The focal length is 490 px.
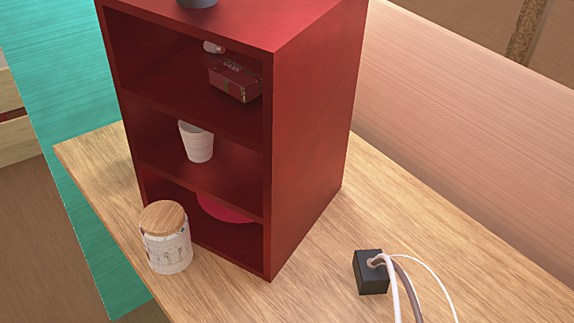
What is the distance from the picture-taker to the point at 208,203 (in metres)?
1.03

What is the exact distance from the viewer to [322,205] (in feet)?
3.41

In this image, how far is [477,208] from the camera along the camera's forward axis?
109.4 centimetres

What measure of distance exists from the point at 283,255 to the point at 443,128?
0.46 metres

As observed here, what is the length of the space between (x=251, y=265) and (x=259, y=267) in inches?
0.56

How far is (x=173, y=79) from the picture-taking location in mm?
836

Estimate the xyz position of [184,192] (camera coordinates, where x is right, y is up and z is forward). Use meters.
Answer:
(-0.224, -0.069, 1.077)

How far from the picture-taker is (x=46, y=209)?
2303 millimetres

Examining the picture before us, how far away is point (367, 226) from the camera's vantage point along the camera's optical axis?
3.407ft

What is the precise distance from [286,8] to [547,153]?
1.875ft

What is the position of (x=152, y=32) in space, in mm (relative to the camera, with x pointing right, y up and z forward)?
(-226, 217, 827)

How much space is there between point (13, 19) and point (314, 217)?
0.79 m

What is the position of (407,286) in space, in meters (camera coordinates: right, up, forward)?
(0.188, -0.196, 0.753)

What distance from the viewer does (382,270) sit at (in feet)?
2.95

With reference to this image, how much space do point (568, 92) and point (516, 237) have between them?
14.00 inches

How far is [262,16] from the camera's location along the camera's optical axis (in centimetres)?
67.2

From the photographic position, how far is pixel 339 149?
1.00m
